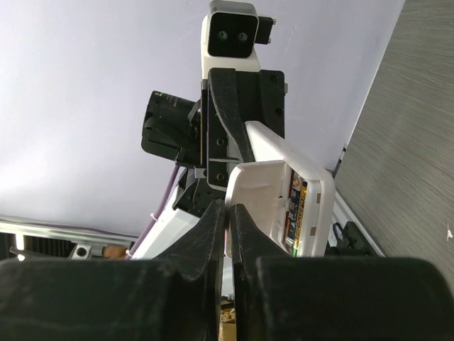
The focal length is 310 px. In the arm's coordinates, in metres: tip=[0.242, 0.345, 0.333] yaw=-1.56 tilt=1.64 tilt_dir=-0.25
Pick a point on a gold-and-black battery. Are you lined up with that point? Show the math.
Gold-and-black battery: at (298, 209)
Going straight down, the gripper lands at: (273, 215)
Offset right in the picture ~ 0.012 m
Offset up in the picture ~ -0.006 m
Picture right, in the arm's axes = (cos(yaw), sin(yaw)) = (cos(-1.56), sin(-1.56)) = (0.011, -1.000)
Picture up, in the arm's axes = (-sin(yaw), cos(yaw)) = (1.000, 0.011)
Move = offset right * picture right + offset up * picture up = 0.012 * (0.011, -1.000) + (-0.006) * (1.000, 0.011) = (-0.006, -0.012) m
Goal = tip + move = (0.242, 0.345) + (-0.006, -0.012) = (0.236, 0.333) m
Distance to move = sqrt((-0.006)**2 + (-0.012)**2) = 0.013 m
Lined up (within 0.02 m)? 0.013 < 0.02, so yes
